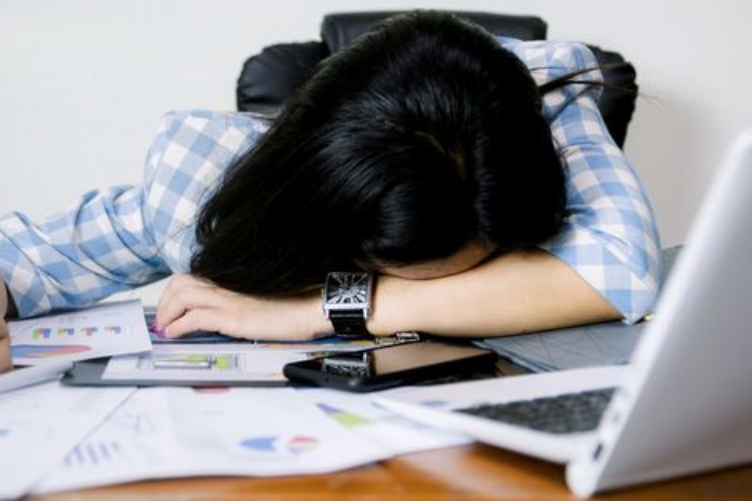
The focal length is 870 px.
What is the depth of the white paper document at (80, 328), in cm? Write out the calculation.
Opposite edges: (10, 342), (147, 325)
Real size parallel to the image plane ~ 13.8 cm
Apparent size = sqrt((147 - 10)**2 + (342 - 325)**2) = 138 px
Depth = focal length * real size / apparent size = 870 * 13.8 / 138 = 87.0 cm
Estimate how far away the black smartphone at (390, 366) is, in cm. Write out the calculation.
Opposite edges: (291, 382), (496, 353)
Real size parallel to the image plane ~ 16.8 cm
Apparent size = sqrt((496 - 291)**2 + (382 - 353)**2) = 207 px
Depth = focal length * real size / apparent size = 870 * 16.8 / 207 = 70.6 cm
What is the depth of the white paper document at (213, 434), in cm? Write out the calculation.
Opposite edges: (43, 480), (388, 456)
Real size parallel to the image plane ~ 20.5 cm
Apparent size = sqrt((388 - 43)**2 + (480 - 456)**2) = 346 px
Depth = focal length * real size / apparent size = 870 * 20.5 / 346 = 51.5 cm
